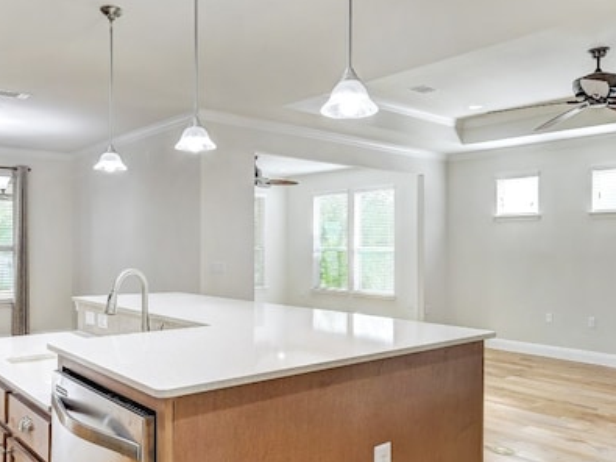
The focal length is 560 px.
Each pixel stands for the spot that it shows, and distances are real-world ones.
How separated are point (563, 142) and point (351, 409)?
599cm

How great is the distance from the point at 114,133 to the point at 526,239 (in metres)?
5.05

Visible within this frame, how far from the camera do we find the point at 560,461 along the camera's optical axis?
11.6 feet

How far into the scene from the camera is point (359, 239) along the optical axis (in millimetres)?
8796

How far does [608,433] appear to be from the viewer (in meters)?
4.08

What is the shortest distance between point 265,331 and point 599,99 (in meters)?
3.26

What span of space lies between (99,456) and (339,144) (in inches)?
211

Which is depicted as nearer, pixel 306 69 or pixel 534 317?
pixel 306 69

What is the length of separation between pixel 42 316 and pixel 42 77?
14.3ft

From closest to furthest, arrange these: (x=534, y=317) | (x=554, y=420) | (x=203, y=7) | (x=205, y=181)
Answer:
(x=203, y=7), (x=554, y=420), (x=205, y=181), (x=534, y=317)

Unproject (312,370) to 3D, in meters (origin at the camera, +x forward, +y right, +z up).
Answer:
(1.55, 0.01, -0.38)

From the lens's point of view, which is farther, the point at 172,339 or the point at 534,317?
the point at 534,317

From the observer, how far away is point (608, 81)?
3898 millimetres

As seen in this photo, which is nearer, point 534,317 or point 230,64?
point 230,64

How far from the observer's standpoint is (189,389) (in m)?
1.29

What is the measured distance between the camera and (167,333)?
2056 millimetres

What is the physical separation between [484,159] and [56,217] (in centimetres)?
578

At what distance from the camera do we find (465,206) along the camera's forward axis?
769cm

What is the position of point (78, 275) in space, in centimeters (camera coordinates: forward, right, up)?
(752, -312, -61)

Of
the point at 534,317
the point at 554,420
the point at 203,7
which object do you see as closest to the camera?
the point at 203,7

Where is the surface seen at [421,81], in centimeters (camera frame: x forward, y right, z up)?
(507, 100, 131)

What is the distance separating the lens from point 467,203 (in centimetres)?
767

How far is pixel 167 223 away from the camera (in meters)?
5.64
